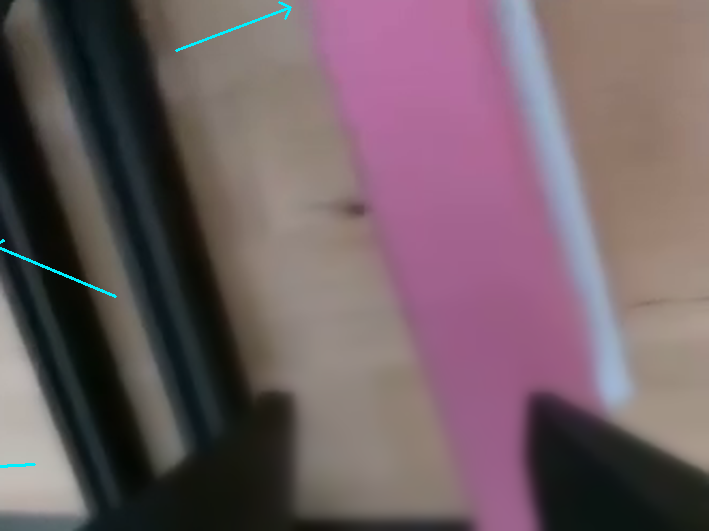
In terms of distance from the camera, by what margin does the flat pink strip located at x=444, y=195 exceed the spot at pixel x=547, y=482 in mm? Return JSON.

{"answer_mm": 33}

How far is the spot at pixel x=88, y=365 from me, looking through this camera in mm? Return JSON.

{"answer_mm": 255}

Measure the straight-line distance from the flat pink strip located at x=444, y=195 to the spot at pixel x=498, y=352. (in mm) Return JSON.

{"answer_mm": 31}

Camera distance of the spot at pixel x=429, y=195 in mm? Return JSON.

{"answer_mm": 128}

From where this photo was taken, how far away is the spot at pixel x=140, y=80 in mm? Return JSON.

{"answer_mm": 221}

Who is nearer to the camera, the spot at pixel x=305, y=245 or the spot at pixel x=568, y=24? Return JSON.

{"answer": "spot at pixel x=568, y=24"}

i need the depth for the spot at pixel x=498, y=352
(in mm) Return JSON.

{"answer_mm": 130}

